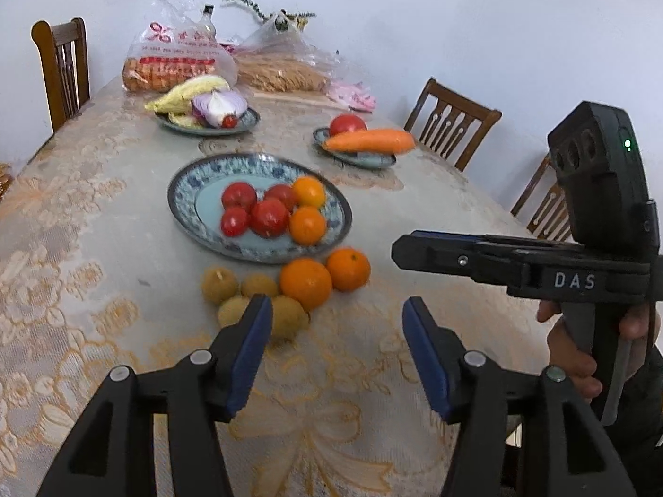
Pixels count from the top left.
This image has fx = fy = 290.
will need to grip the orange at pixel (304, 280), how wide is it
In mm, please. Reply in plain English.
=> Measured across, the orange at pixel (304, 280) comes to 35mm.
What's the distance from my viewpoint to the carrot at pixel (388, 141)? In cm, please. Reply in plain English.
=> In this image, the depth of the carrot at pixel (388, 141) is roughly 45.0cm.
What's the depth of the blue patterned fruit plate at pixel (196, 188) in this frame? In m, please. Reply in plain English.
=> The blue patterned fruit plate at pixel (196, 188) lies at roughly 0.258m from the camera.
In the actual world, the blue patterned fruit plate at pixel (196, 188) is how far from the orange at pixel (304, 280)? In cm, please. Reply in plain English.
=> distance from the blue patterned fruit plate at pixel (196, 188) to the orange at pixel (304, 280) is roughly 15.5cm
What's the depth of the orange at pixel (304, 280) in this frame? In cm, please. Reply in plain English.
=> From the viewpoint of this photo, the orange at pixel (304, 280) is 18.3cm away.
